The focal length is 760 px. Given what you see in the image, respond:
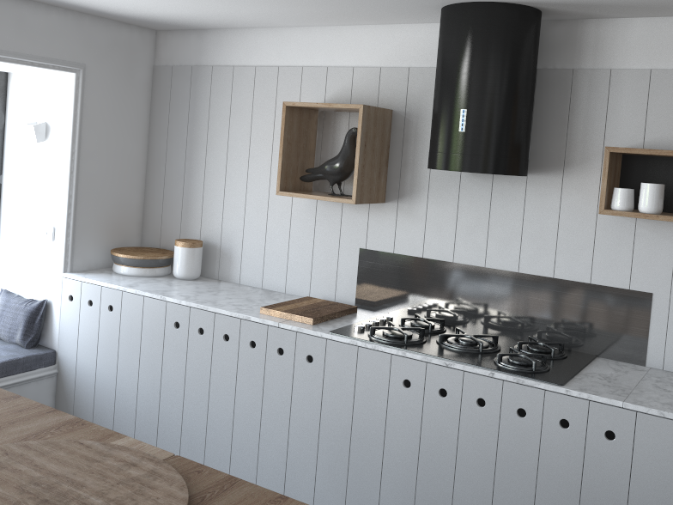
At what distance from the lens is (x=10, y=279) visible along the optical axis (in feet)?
14.2

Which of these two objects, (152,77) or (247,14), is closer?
(247,14)

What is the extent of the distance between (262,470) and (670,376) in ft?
5.74

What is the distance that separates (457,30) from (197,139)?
1825 millimetres

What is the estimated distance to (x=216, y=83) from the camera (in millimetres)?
4170

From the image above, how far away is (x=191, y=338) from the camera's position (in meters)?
3.63

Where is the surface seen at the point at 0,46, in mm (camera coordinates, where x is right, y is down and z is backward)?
(-1624, -988, -3538)

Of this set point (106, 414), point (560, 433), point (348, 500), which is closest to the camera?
point (560, 433)

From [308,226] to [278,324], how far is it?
2.38ft

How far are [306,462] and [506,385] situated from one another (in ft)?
3.23

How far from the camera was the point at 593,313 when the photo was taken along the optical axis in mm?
3230

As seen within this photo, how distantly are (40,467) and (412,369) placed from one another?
5.35 feet

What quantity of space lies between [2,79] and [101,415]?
77.4 inches

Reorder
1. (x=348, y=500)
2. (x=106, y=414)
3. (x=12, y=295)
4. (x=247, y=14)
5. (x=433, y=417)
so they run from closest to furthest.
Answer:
(x=433, y=417) < (x=348, y=500) < (x=247, y=14) < (x=106, y=414) < (x=12, y=295)

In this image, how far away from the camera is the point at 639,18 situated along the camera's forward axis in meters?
3.04

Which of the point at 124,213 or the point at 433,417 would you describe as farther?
the point at 124,213

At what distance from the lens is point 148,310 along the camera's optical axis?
3.77m

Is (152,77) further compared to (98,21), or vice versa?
(152,77)

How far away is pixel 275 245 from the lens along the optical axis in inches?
159

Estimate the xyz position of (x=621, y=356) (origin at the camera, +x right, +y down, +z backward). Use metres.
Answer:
(1.17, 0.42, -3.19)

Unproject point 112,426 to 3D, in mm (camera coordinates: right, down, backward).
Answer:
(-1144, 887, -3950)

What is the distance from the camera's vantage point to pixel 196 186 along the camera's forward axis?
4.30m

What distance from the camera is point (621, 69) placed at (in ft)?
10.1
